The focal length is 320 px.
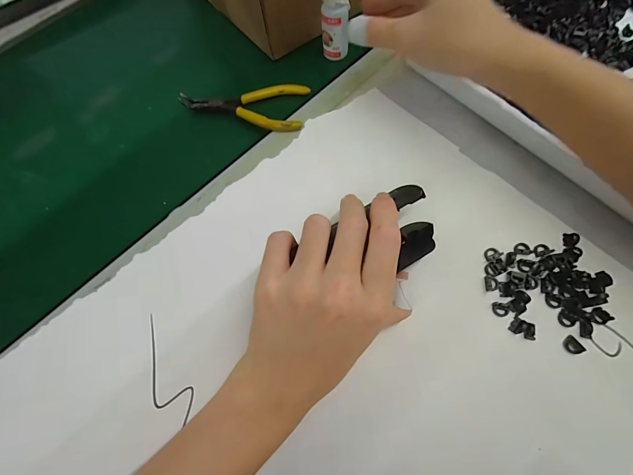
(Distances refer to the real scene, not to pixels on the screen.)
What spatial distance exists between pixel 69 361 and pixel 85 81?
276 mm

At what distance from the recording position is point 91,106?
1.035 ft

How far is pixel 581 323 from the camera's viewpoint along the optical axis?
200mm

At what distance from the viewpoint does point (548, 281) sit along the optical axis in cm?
21.1

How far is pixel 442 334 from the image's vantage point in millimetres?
211

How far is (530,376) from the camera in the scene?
0.196m

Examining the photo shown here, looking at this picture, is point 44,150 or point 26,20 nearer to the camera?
point 44,150

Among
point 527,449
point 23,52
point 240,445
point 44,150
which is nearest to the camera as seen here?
point 240,445

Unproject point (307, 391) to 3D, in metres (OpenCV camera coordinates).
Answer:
(-0.005, 0.081, 0.168)

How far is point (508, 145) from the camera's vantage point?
0.844 ft

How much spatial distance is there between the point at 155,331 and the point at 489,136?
291 mm

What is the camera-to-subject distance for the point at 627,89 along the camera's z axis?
0.172 meters

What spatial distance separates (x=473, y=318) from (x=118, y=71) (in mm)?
402

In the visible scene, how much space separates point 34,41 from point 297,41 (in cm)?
28.3

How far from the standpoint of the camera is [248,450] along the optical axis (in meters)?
0.163

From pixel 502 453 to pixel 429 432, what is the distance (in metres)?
0.041

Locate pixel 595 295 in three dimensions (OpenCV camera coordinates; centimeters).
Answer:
(17.9, 3.7, 20.5)

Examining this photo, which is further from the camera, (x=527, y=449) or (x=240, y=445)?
(x=527, y=449)

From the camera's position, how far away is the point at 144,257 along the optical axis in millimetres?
225

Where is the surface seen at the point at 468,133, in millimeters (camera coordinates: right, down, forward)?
(125, -85, 262)

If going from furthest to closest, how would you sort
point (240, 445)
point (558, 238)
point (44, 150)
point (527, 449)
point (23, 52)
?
point (23, 52)
point (44, 150)
point (558, 238)
point (527, 449)
point (240, 445)

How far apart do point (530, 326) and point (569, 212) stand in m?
0.101

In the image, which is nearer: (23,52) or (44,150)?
(44,150)
